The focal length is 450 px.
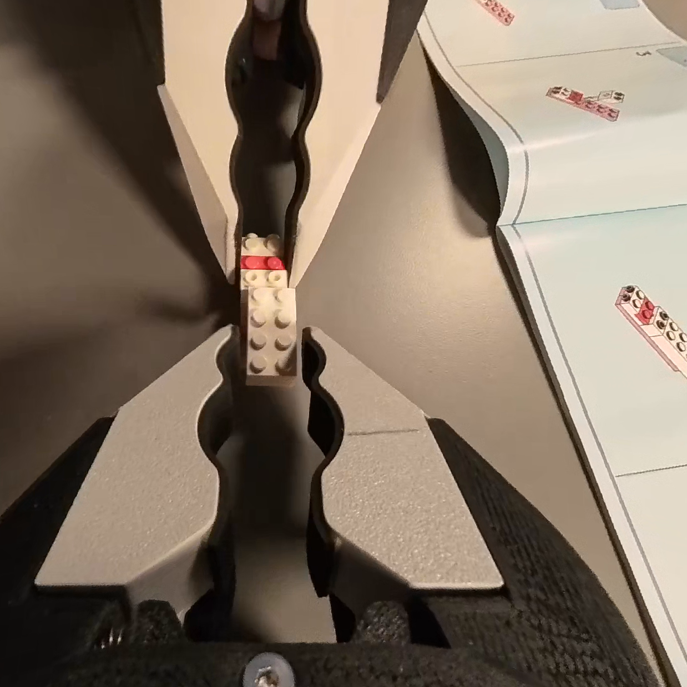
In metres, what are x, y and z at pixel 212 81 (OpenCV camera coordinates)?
(-0.041, -0.078, 0.134)

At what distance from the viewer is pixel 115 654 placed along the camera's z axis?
4.7 centimetres

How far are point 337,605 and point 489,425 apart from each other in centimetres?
7.9

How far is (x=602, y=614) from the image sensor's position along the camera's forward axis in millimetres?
64

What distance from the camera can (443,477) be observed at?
84 millimetres

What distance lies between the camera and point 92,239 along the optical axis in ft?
0.55

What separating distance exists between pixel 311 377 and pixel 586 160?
0.481 feet

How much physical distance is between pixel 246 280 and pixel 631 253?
0.15 meters

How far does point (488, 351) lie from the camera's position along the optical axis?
0.577 feet

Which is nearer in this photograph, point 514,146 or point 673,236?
point 514,146

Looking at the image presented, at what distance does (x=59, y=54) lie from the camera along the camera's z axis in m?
0.20

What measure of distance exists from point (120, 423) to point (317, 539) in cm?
4.8

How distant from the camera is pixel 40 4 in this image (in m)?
0.21

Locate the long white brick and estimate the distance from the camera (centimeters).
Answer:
[272, 340], 14.6 centimeters

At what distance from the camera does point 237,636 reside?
122 millimetres

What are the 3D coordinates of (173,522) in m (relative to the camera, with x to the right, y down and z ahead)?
(-0.028, 0.029, 0.067)
